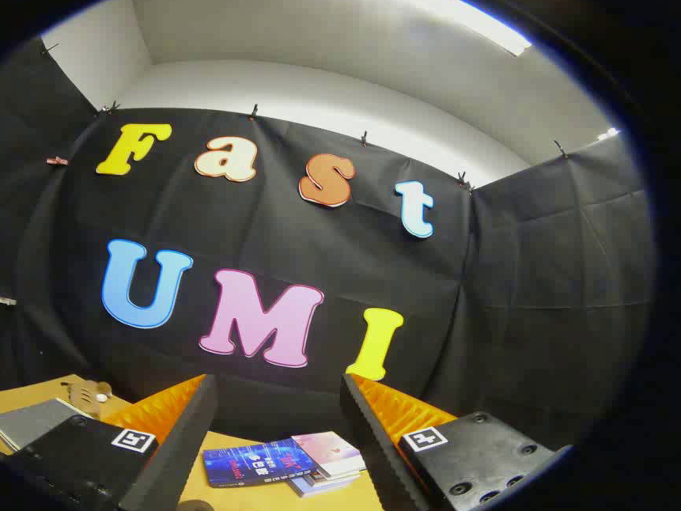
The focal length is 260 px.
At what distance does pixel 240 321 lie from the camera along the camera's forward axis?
744 millimetres

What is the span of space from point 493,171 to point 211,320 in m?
2.23

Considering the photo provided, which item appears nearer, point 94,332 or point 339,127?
point 94,332

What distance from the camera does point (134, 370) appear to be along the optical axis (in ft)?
1.95

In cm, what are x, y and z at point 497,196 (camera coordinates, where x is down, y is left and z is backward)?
(-32.4, -76.8, -104.3)

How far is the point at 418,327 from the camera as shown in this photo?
3.030 ft

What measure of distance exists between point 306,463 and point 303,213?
89.1 centimetres

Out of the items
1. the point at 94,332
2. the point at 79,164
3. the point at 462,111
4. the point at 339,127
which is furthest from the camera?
the point at 462,111

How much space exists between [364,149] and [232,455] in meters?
1.38

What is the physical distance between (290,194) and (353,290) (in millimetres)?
451

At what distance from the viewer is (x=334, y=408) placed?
761 mm

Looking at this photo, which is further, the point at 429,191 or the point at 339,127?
the point at 339,127

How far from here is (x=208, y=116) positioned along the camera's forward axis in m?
0.90

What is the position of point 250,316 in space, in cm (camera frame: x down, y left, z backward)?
(22.2, 27.8, -75.7)

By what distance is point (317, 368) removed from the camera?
78.0 centimetres

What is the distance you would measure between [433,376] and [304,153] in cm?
115.5

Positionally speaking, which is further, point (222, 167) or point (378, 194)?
point (378, 194)

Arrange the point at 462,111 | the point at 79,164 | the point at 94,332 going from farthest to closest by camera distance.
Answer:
the point at 462,111, the point at 79,164, the point at 94,332

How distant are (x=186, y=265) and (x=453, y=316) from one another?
1038 mm

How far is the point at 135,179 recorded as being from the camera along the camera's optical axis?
2.457 feet

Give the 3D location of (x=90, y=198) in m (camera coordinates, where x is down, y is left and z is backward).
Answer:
(-0.301, 0.988, -0.664)

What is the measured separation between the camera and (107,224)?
0.68 meters

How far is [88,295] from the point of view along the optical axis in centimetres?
59.3
